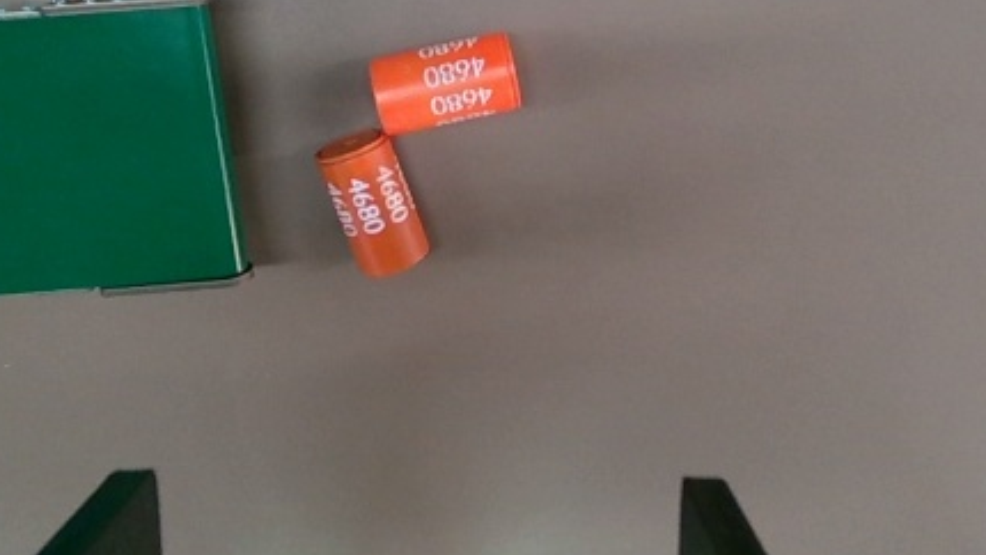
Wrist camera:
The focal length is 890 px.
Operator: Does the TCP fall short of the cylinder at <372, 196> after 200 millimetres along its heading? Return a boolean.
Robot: true
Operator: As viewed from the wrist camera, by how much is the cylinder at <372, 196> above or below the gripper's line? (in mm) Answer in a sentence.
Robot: In the gripper frame, the vertical correction needed to align with the cylinder at <372, 196> is 7 millimetres up.
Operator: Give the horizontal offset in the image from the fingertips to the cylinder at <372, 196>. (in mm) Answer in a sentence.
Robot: Laterally, the cylinder at <372, 196> lies away from the gripper tips by 52 millimetres left.
